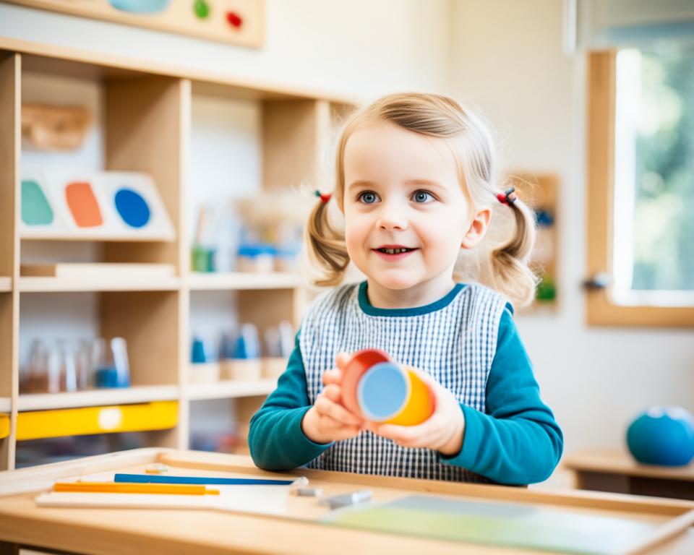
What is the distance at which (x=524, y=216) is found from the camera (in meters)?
1.39

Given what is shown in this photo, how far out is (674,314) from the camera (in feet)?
11.5

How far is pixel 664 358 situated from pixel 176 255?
6.32 feet

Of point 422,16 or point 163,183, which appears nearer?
point 163,183

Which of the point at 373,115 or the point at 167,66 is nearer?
the point at 373,115

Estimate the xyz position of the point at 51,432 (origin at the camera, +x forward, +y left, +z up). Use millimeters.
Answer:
(2256, 695, -365)

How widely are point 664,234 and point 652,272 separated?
0.49ft

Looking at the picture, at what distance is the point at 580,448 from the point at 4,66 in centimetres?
243

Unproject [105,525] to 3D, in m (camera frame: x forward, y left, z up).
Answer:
(0.86, 0.22, -0.22)

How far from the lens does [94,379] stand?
245 cm

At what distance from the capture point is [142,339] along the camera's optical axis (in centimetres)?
265

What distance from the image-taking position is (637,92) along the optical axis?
145 inches

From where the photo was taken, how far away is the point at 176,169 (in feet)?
8.48

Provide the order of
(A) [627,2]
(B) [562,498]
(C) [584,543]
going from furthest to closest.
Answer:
1. (A) [627,2]
2. (B) [562,498]
3. (C) [584,543]

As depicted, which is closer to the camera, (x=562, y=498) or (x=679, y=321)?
(x=562, y=498)

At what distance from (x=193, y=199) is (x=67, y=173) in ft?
2.07

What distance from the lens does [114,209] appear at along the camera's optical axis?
8.11ft

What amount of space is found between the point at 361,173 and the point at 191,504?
46 centimetres

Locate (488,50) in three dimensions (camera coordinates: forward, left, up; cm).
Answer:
(391, -58, 92)

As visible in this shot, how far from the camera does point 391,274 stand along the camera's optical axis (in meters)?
1.19

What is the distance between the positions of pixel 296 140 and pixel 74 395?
1163mm

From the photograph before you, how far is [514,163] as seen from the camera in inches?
151

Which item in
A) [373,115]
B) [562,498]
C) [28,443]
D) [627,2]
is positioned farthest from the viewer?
[627,2]
